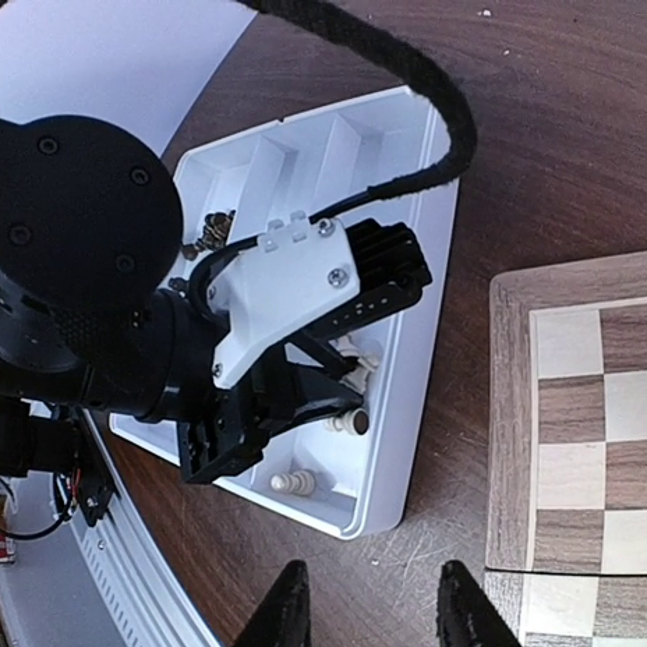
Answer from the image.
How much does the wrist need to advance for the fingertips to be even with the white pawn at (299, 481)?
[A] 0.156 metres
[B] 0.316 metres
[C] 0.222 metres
[A]

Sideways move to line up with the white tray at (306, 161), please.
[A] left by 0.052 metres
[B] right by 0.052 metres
[A]

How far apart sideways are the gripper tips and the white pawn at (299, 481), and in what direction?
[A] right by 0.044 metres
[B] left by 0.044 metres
[B]

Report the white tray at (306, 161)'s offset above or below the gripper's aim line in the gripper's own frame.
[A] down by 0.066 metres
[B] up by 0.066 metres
[B]

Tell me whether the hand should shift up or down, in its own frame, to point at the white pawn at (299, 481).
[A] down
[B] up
[A]

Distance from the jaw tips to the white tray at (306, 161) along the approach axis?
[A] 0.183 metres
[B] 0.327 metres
[B]

